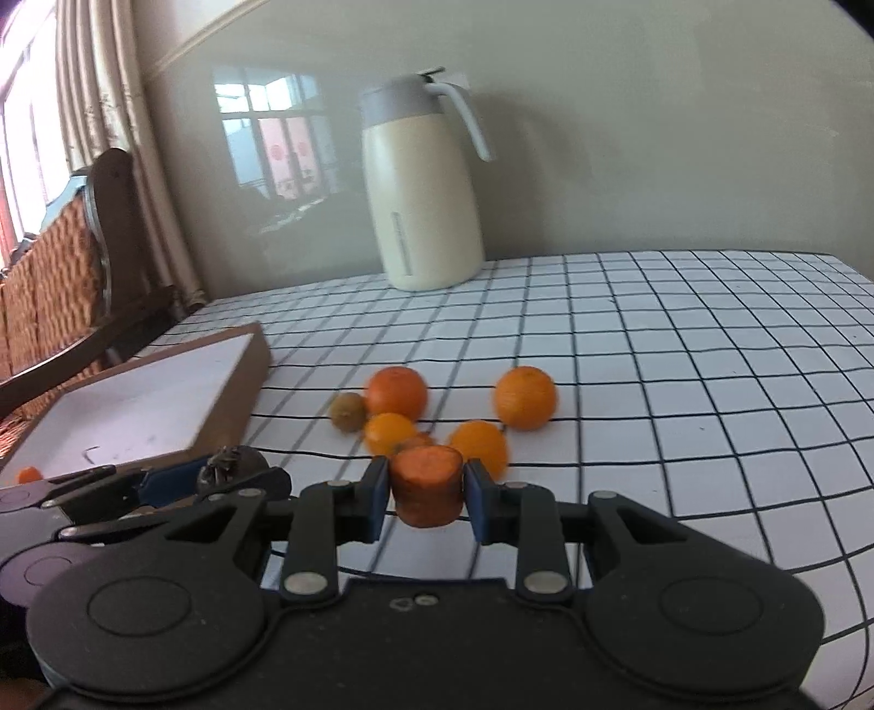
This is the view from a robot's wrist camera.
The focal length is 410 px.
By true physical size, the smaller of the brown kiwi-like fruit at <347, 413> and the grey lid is the brown kiwi-like fruit.
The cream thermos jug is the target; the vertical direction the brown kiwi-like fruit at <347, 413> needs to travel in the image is up.
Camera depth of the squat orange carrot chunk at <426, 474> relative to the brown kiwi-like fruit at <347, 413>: closer.
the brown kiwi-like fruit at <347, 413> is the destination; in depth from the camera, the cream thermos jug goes closer
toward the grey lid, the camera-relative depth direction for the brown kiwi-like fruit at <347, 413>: farther
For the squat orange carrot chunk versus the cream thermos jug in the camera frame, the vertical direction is down.
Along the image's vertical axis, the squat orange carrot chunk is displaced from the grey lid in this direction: down.
